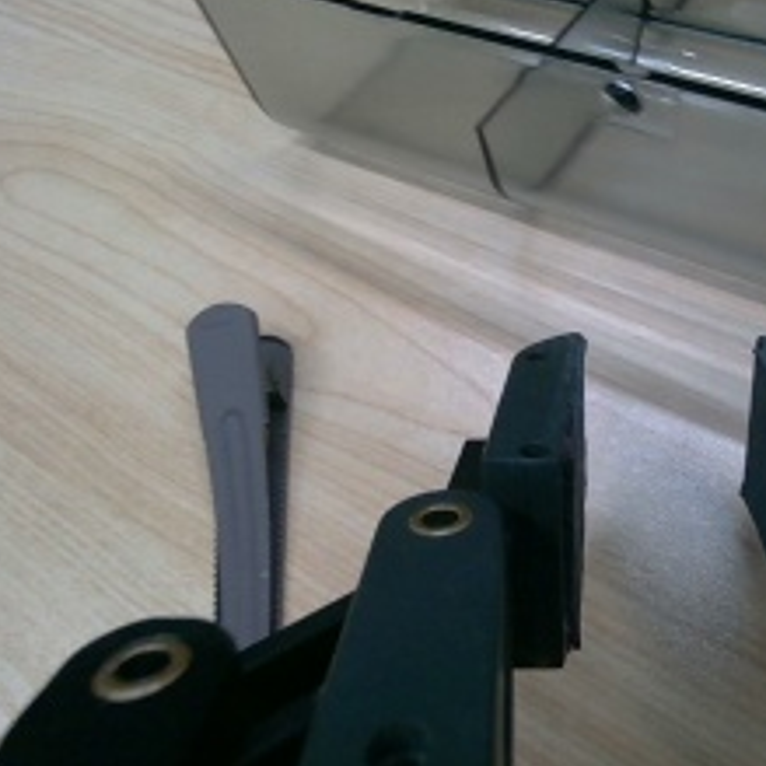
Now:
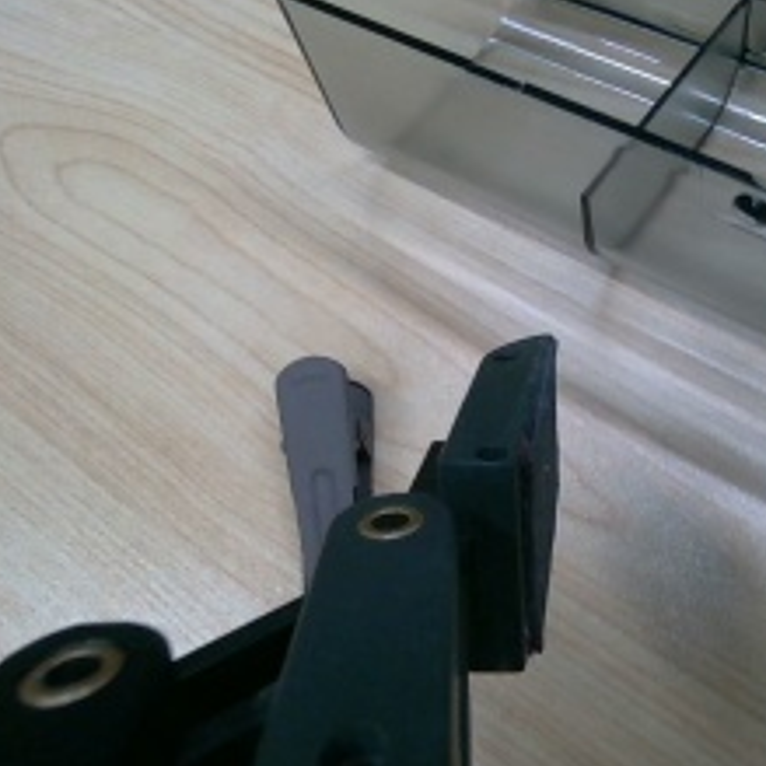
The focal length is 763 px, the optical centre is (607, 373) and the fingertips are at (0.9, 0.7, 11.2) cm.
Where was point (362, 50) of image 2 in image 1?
[255, 5]
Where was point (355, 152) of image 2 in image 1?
[283, 137]
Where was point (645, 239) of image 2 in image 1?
[562, 183]
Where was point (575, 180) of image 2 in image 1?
[470, 115]
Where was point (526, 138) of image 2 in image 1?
[437, 93]
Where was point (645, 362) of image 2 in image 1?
[561, 296]
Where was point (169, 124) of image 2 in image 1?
[108, 130]
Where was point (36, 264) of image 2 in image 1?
out of view
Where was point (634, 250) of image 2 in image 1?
[550, 192]
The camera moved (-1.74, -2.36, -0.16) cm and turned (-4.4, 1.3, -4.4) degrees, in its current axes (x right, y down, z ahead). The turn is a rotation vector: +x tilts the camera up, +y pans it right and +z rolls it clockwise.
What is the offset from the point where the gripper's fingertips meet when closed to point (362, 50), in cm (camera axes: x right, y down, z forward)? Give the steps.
In image 1: (255, 5)
Lens distortion: small
With the camera's turn undone = (255, 5) rotated by (4.4, -1.3, 4.4) degrees = (251, -103)
Parallax in y = -103 - 50 = -153 px
Pixels from centre = -103 - 373 = -476 px
Depth = (focal length * move down - pixels from centre * move ahead) / parallax = (763 * (-2.36) - (-476) * (-0.16)) / (-153) = (-1800.68 - 76.16) / (-153) = -1876.84 / (-153) = 12.3 cm
Right of the camera = (x - centre x) * depth / focal length = (362 - 607) * 12.3 / 763 = -3.9 cm
Down from the camera = (y - centre y) * depth / focal length = (50 - 373) * 12.3 / 763 = -5.2 cm
From the fingertips = (right, down, depth) - fingertips = (-3.9, -5.2, 12.3) - (0.9, 0.7, 11.2) = (-4.8, -5.9, 1.1) cm
Would the fingertips close on that exact spot? no
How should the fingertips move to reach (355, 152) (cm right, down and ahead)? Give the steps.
In image 1: (283, 137)
Lens distortion: small
With the camera's turn undone = (283, 137) rotated by (4.4, -1.3, 4.4) degrees = (275, 42)
Parallax in y = 42 - 152 = -110 px
Pixels from centre = 42 - 373 = -331 px
Depth = (focal length * move down - pixels from centre * move ahead) / parallax = (763 * (-2.36) - (-331) * (-0.16)) / (-110) = (-1800.68 - 52.96) / (-110) = -1853.64 / (-110) = 16.9 cm
Right of the camera = (x - centre x) * depth / focal length = (355 - 607) * 16.9 / 763 = -5.6 cm
Down from the camera = (y - centre y) * depth / focal length = (152 - 373) * 16.9 / 763 = -4.9 cm
From the fingertips = (right, down, depth) - fingertips = (-5.6, -4.9, 16.9) - (0.9, 0.7, 11.2) = (-6.5, -5.6, 5.7) cm
Would the fingertips close on that exact spot? no
